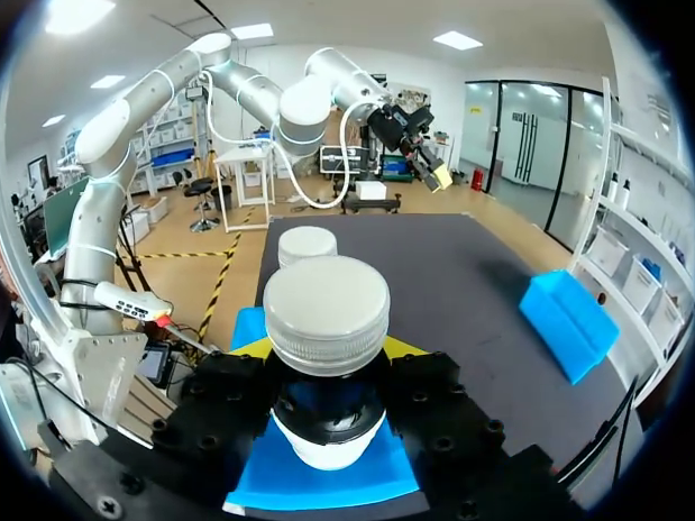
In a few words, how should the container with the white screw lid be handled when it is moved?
Grip firmly and keep upright.

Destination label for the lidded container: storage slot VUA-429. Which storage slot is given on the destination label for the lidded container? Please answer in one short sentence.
The storage slot given is VUA-429.

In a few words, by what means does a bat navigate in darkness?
Mostly by echolocation.

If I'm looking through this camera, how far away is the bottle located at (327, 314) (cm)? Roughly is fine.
From the lens, the bottle located at (327, 314) is about 7 cm away.

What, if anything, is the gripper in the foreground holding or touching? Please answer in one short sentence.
The gripper is holding a container with a white lid.

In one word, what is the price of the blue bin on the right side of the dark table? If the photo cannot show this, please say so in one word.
Unknown

